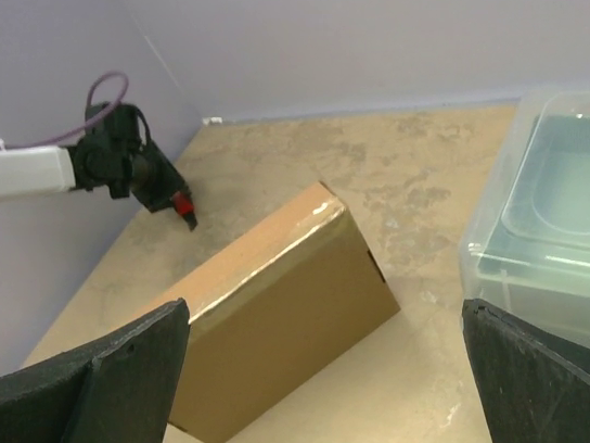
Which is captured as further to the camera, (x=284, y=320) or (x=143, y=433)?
(x=284, y=320)

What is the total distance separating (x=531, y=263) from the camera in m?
0.283

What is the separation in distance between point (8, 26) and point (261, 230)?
24.01 inches

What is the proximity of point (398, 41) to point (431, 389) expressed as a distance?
526 millimetres

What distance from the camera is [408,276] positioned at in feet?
1.867

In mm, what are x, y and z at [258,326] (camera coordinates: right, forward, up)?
(-33, 450, -99)

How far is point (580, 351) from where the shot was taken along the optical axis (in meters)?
0.092

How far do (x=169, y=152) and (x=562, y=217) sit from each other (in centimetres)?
87.0

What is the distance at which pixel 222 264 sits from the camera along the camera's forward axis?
446 millimetres

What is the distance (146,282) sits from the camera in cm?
78.1

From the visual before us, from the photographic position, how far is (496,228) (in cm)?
30.9

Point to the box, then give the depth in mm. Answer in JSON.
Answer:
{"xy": [323, 319], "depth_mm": 490}

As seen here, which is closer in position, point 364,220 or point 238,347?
point 238,347

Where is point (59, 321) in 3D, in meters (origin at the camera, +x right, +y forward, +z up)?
(-0.392, 0.815, -0.167)

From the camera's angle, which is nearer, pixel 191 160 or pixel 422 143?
pixel 422 143

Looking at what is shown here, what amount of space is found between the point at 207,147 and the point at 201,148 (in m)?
0.020

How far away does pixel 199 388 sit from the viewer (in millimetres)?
462

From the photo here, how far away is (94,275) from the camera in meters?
0.857
